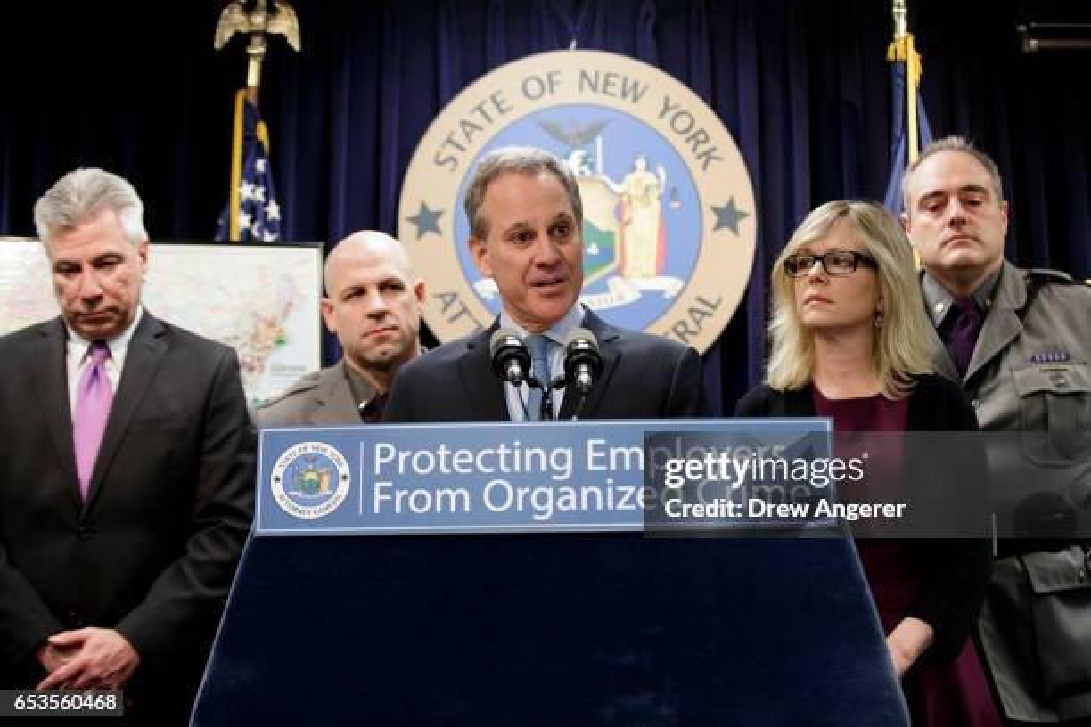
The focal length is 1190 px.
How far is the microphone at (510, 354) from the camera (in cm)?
155.6
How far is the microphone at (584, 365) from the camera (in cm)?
155.2
